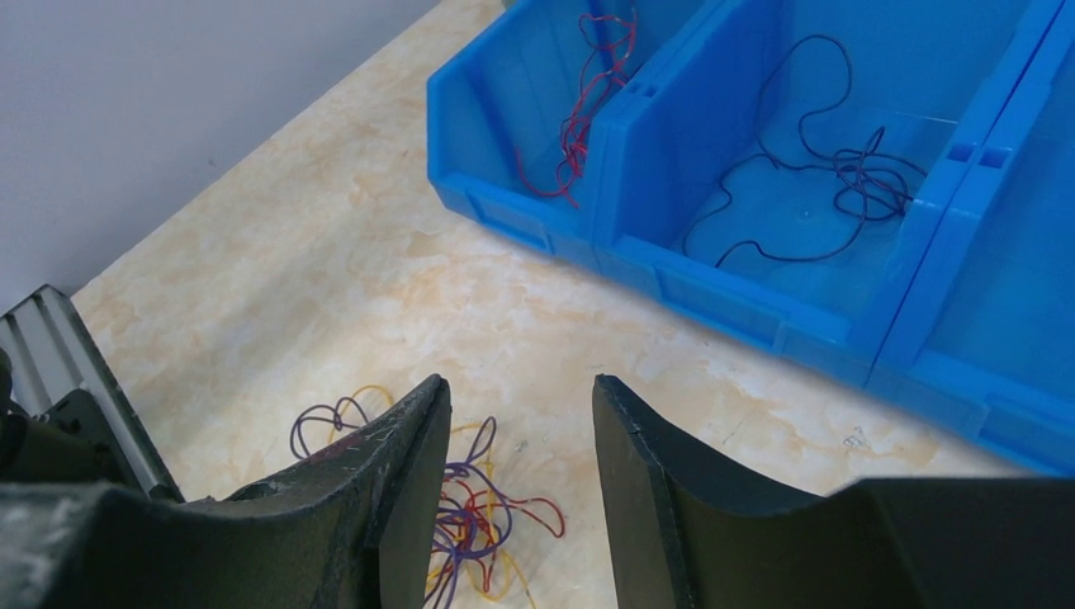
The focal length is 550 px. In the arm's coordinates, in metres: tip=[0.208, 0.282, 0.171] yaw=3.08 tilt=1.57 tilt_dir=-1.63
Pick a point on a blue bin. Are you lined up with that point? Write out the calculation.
Blue bin: at (942, 53)
Spot straight below the gripper: (619, 552)
Gap right in the image ≈ 0.233 m
Gap up in the image ≈ 0.250 m
Image right, in the arm's axes = (cos(yaw), sin(yaw)) = (cos(3.08), sin(3.08)) = (-0.998, 0.062)
Image up, in the arm's axes = (-sin(yaw), cos(yaw)) = (-0.062, -0.998)
Move = gap right × image right + gap up × image up = 0.233 × (-0.998, 0.062) + 0.250 × (-0.062, -0.998) = (-0.248, -0.235) m
Goal = tip + move = (0.208, 0.282) + (-0.248, -0.235) = (-0.040, 0.047) m
Length of the move = √((-0.248)² + (-0.235)²) = 0.342 m
Lined up (within 0.02 m)? 0.342 ≥ 0.02, so no
